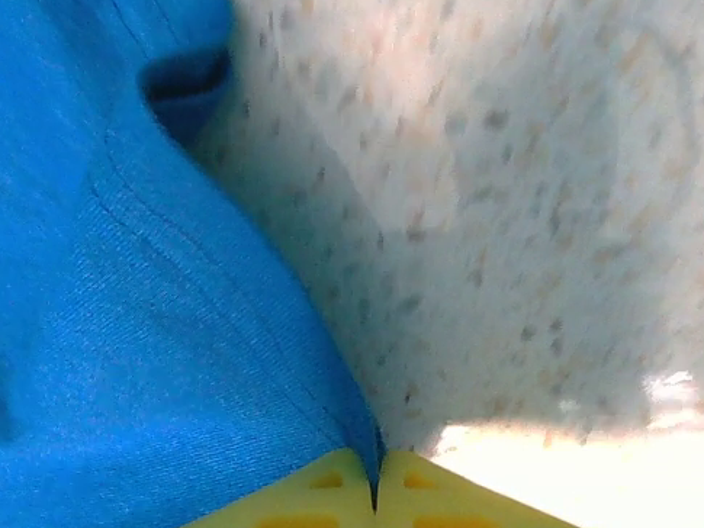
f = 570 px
depth from camera for the blue fabric at pixel (77, 325)
~10.8 cm
From the blue fabric at pixel (77, 325), how far is the point at (193, 469)?
~3.6 cm
Taking depth into account, what's the distance between the point at (559, 483) and the point at (327, 25)?
~8.9 cm
How far back from the lens is the point at (513, 153)?
~8.9 cm
What's the depth to the point at (476, 392)?
~10.0 cm
Give the depth of the point at (327, 25) relative to the camera.
~9.1 cm
The point at (142, 3) is how far from the camera?
~9.7 cm
